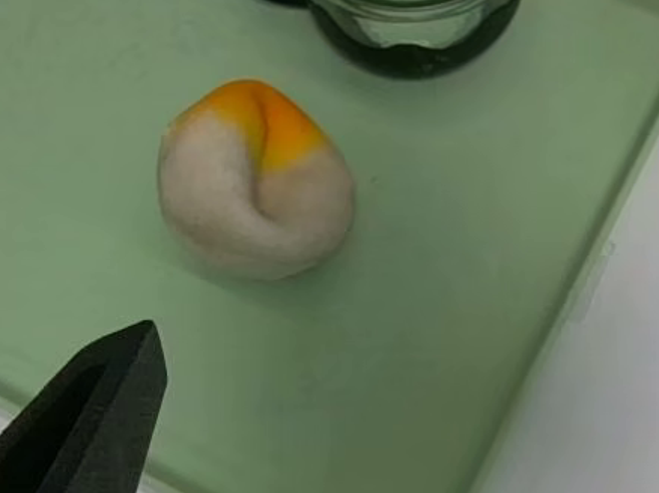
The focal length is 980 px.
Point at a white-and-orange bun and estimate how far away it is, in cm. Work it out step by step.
Location: (256, 182)
Edges: (185, 113), (320, 260)
Size in the image = sqrt((320 - 185)**2 + (260 - 113)**2) = 200 px
Actual size ~ 5.9 cm
Depth = focal length * actual size / size in the image = 980 * 5.9 / 200 = 28.9 cm
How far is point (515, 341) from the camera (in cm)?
31.9
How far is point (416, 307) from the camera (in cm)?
32.3
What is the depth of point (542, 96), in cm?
34.0
